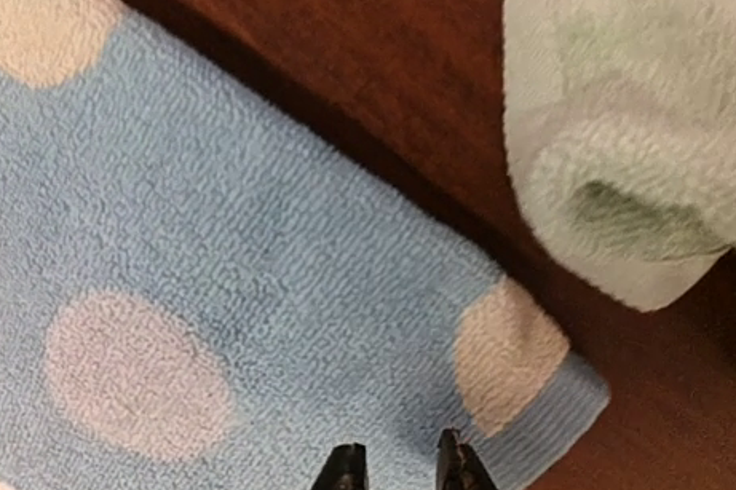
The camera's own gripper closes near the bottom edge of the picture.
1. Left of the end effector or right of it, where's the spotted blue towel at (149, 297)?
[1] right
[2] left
[2]
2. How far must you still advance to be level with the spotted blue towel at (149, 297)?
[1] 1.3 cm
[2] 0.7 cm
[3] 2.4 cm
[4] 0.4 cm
[3]
